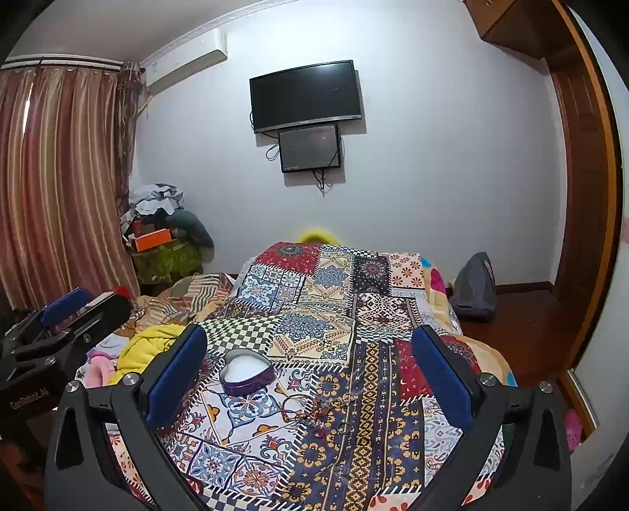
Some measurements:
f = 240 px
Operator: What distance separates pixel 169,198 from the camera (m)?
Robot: It's 1.626 m away.
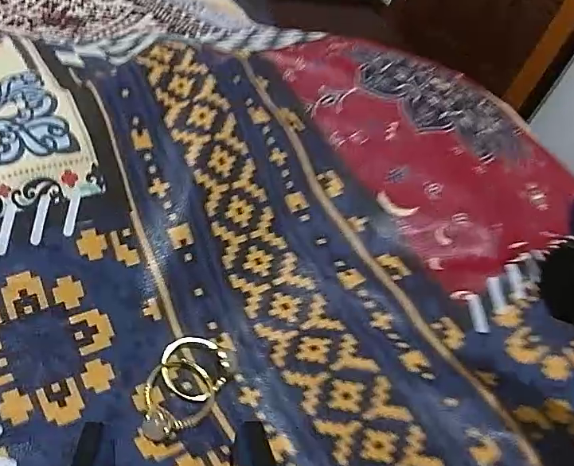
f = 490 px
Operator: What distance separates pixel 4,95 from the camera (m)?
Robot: It's 0.142 m away.
